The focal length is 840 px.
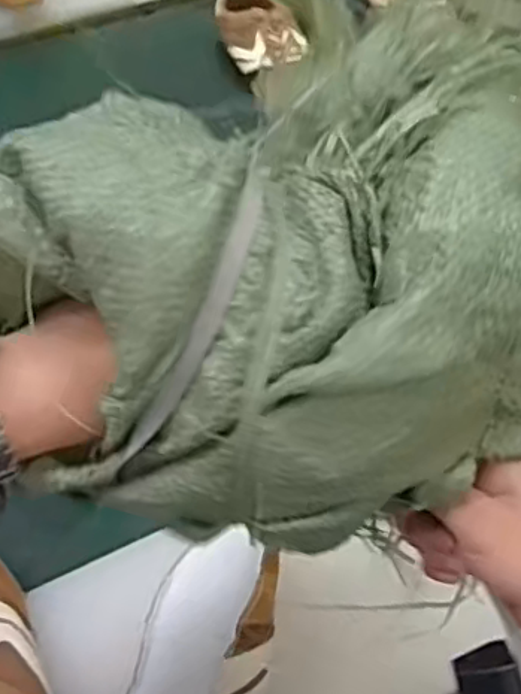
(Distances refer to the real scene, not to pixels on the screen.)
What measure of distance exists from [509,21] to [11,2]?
0.758 metres

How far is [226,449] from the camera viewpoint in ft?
1.047

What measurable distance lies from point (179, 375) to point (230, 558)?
1.193 feet

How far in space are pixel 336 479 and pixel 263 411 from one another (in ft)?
0.133

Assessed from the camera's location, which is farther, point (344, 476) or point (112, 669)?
point (112, 669)

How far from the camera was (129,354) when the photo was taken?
11.85 inches

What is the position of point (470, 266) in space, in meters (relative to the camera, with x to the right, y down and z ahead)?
(0.074, -0.027, 0.301)

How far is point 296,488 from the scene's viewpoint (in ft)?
1.058

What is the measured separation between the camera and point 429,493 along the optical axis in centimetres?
32.9

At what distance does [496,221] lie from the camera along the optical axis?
305 mm

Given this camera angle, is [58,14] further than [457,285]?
Yes

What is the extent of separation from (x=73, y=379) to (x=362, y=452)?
4.74 inches

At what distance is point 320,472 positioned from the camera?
314mm

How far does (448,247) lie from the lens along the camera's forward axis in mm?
300

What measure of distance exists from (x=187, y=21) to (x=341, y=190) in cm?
118.7

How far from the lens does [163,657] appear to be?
23.09 inches

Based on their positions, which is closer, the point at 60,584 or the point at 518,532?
the point at 518,532

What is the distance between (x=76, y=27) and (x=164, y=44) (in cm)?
14.0

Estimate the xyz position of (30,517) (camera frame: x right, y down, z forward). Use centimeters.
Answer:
(-21.2, 15.8, 76.3)

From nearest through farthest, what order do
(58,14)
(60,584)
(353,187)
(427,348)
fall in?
(427,348) → (353,187) → (60,584) → (58,14)

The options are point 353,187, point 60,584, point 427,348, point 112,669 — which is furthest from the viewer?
point 60,584

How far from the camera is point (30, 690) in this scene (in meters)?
0.575

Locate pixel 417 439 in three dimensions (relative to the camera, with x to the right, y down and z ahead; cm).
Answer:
(5.9, 3.5, 31.4)
